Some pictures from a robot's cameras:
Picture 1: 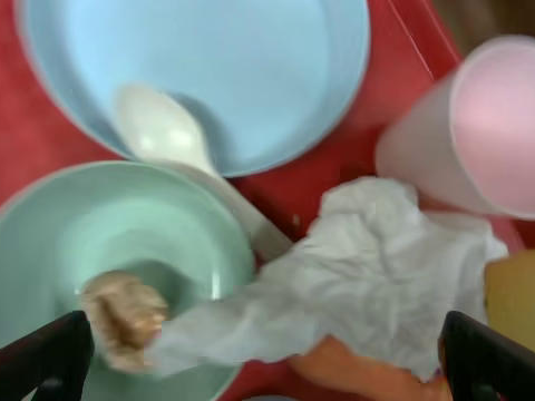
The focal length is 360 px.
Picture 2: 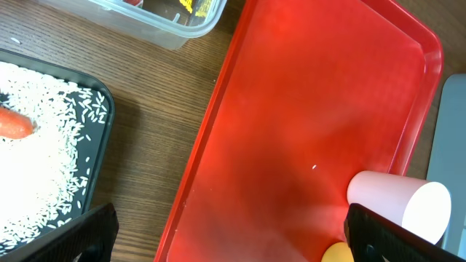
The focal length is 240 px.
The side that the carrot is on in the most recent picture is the left.
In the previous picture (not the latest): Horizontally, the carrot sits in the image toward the right.
